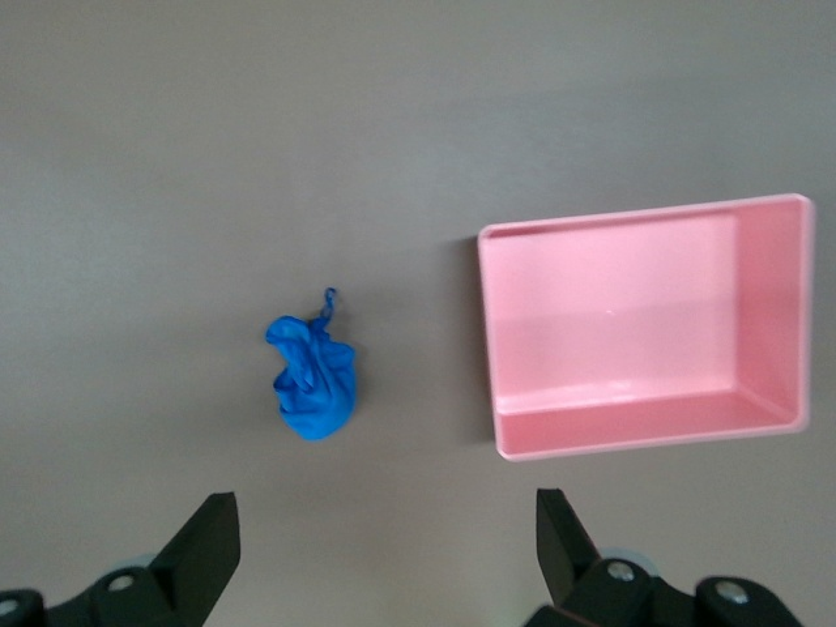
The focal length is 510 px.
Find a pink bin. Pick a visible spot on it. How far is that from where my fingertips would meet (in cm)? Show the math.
Where the fingertips would meet: at (387, 499), depth ~ 16.4 cm
Pink bin: at (651, 327), depth ~ 60.6 cm
Forward = object depth - fingertip depth = 60.6 - 16.4 = 44.2 cm
Right of the fingertips ~ 28.8 cm
Down from the fingertips ~ -4.6 cm
Total distance = sqrt(forward**2 + right**2 + down**2) = sqrt(44.2**2 + 28.8**2 + (-4.6)**2) = 53.0 cm
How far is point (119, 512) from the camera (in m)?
0.649
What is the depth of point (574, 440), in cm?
55.3
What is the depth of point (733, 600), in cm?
9.2
